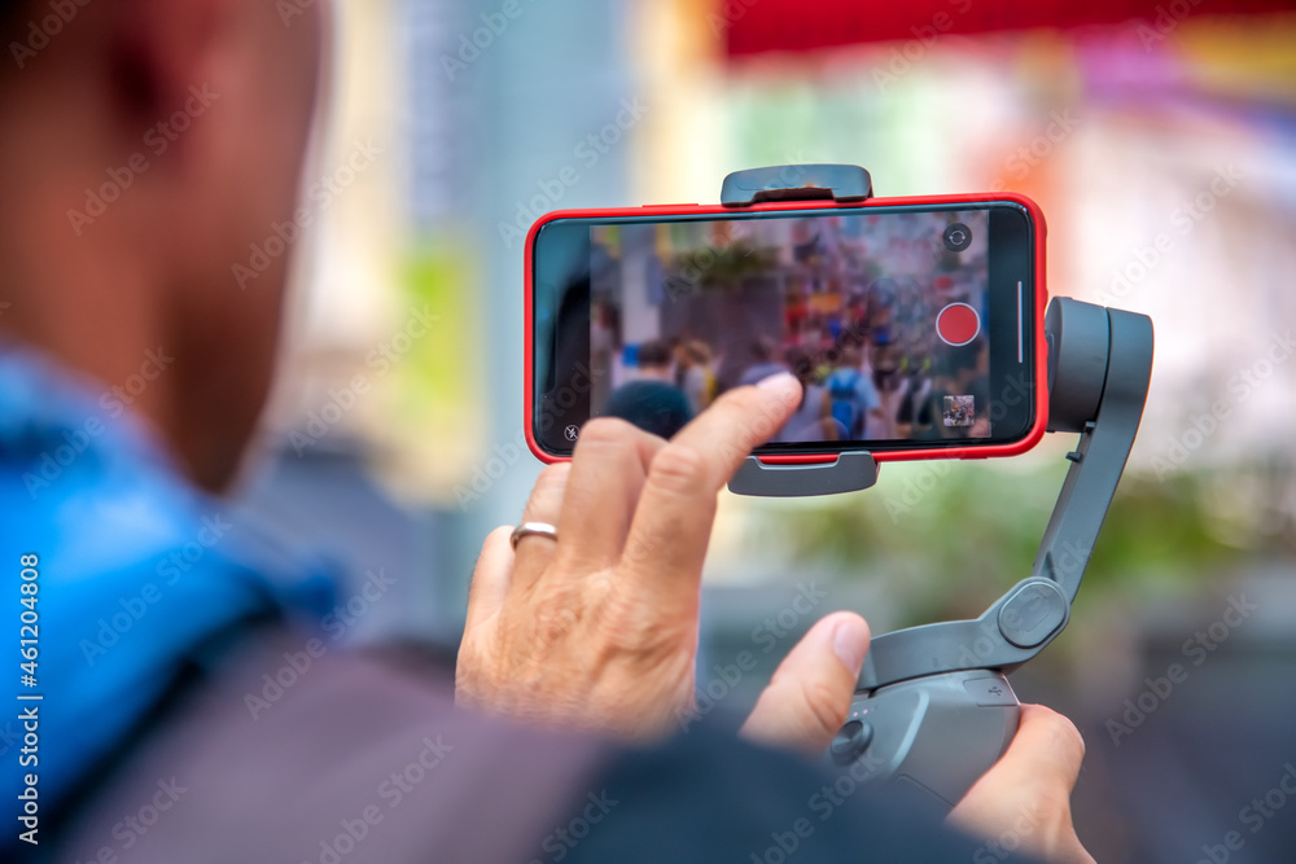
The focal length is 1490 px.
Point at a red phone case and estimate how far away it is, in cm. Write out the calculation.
Location: (826, 204)
Edge pixels: (526, 297), (1043, 332)
Size in pixels = sqrt((1043 - 526)^2 + (332 - 297)^2) = 518 px
Physical size: about 15.2 cm
Distance from the camera = focal length * physical size / size in pixels = 1490 * 15.2 / 518 = 43.7 cm
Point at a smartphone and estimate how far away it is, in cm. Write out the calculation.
Location: (801, 311)
Edge pixels: (529, 319), (1042, 327)
Size in pixels = sqrt((1042 - 529)^2 + (327 - 319)^2) = 513 px
Physical size: about 15.4 cm
Distance from the camera = focal length * physical size / size in pixels = 1490 * 15.4 / 513 = 44.7 cm
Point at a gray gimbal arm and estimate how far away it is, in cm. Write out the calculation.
Location: (1081, 508)
Edge pixels: (964, 667), (1139, 318)
Size in pixels = sqrt((1139 - 964)^2 + (667 - 318)^2) = 390 px
Physical size: about 11.6 cm
Distance from the camera = focal length * physical size / size in pixels = 1490 * 11.6 / 390 = 44.3 cm
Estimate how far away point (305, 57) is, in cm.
37.1
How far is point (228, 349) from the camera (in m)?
0.37
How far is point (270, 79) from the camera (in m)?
0.36
